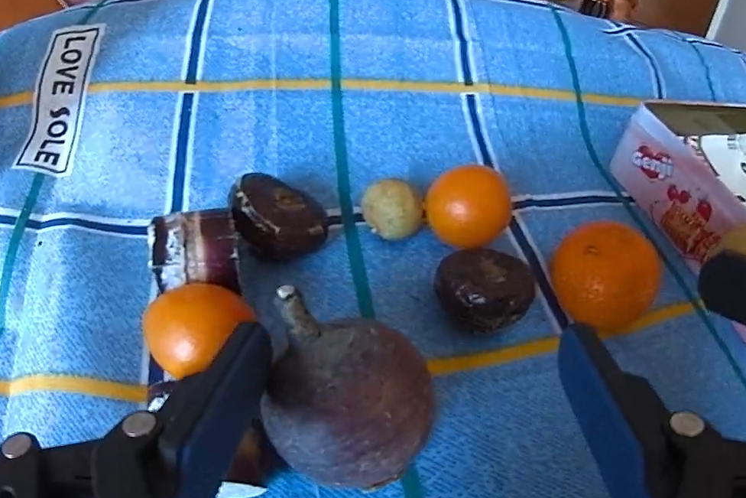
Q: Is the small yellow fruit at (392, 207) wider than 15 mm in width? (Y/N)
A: Y
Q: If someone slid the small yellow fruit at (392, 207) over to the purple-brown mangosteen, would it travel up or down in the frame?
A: Down
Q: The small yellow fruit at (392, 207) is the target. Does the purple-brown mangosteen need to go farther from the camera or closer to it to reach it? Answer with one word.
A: Farther
